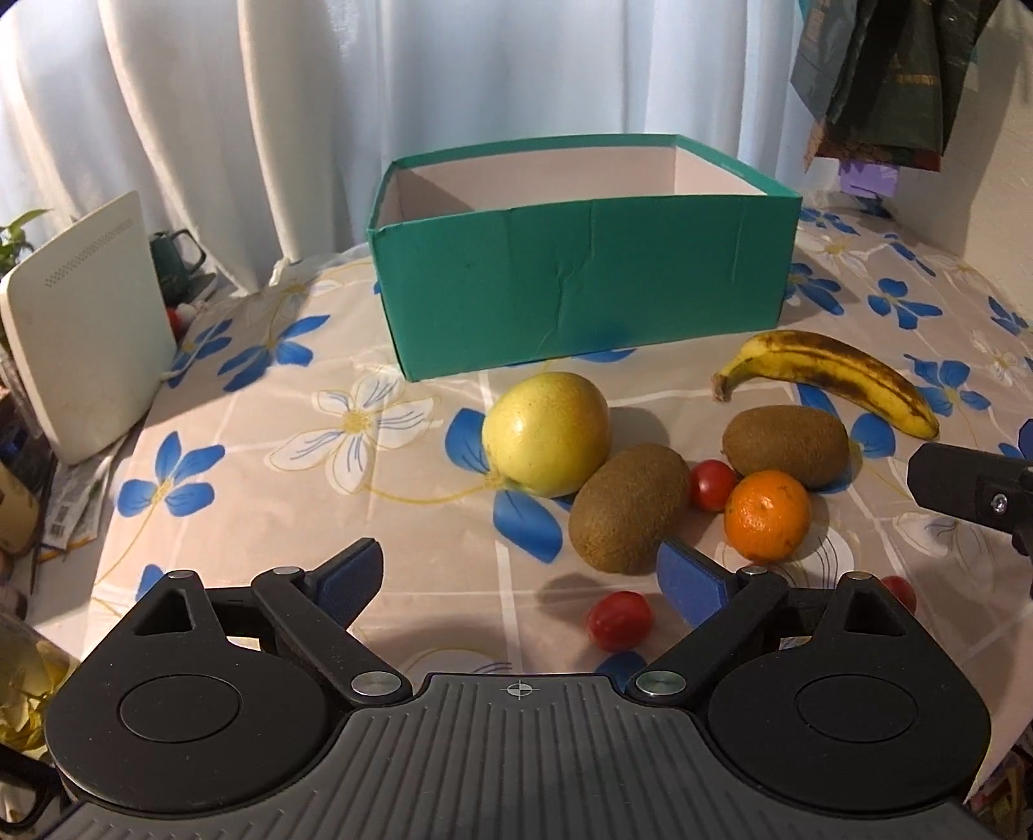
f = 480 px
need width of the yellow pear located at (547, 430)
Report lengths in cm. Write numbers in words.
six centimetres
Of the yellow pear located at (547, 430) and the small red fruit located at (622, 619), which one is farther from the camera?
the yellow pear
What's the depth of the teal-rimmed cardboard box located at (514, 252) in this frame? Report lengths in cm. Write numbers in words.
twenty-six centimetres
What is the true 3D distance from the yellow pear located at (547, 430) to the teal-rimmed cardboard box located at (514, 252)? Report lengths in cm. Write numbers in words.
eleven centimetres
